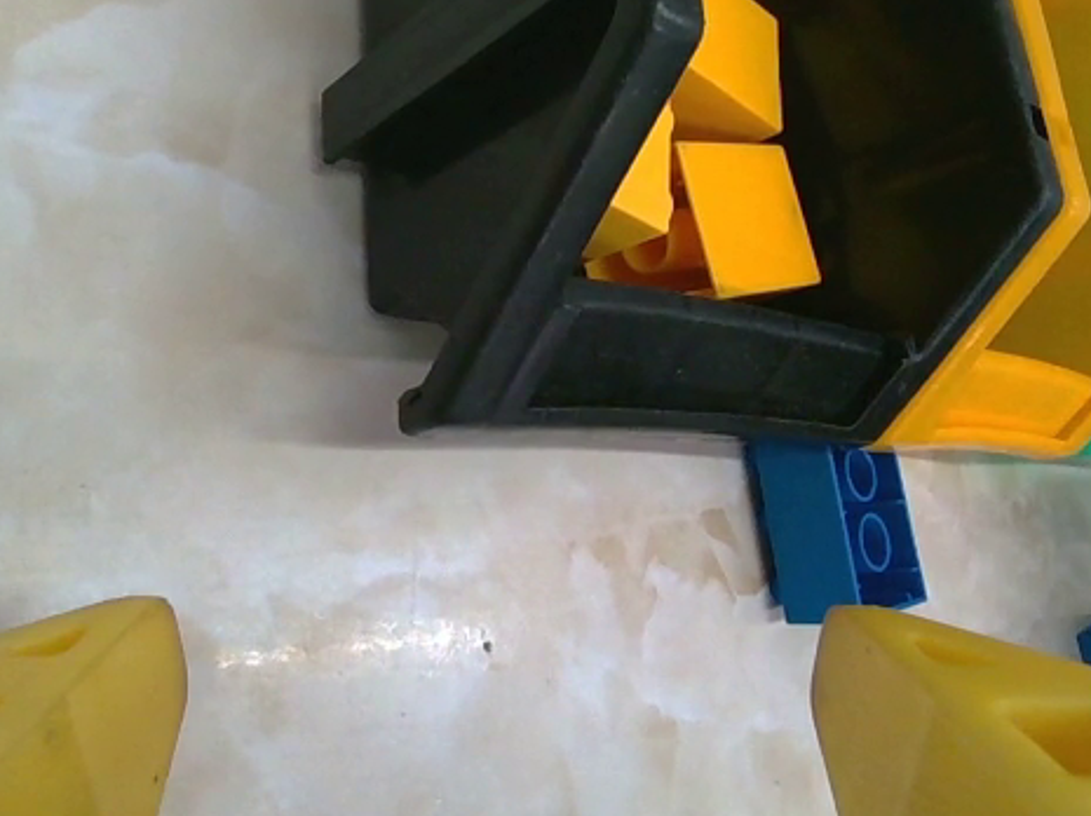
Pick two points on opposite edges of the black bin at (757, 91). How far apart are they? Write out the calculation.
Real size ≈ 13.5 cm
Opposite edges: (329, 91), (1033, 91)
Size in pixels = 1033 - 329 = 704 px
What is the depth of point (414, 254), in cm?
15.3
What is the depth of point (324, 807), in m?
0.136
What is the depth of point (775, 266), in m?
0.188
